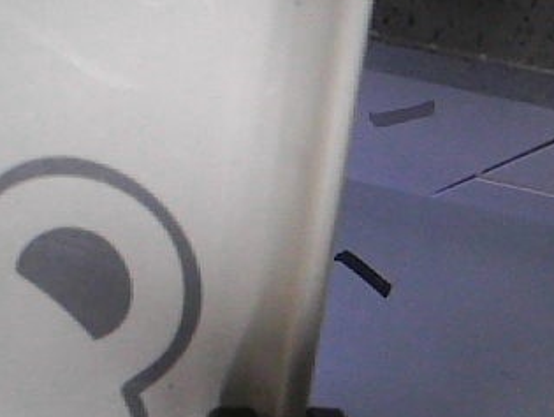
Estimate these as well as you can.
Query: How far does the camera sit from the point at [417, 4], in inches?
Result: 9.4
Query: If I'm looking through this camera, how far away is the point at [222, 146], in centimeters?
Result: 12.5
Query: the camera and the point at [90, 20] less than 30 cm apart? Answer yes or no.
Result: yes
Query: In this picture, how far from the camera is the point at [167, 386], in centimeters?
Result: 13.1
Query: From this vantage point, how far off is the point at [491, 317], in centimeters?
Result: 98.8
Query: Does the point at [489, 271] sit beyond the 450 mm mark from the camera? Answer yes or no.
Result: yes
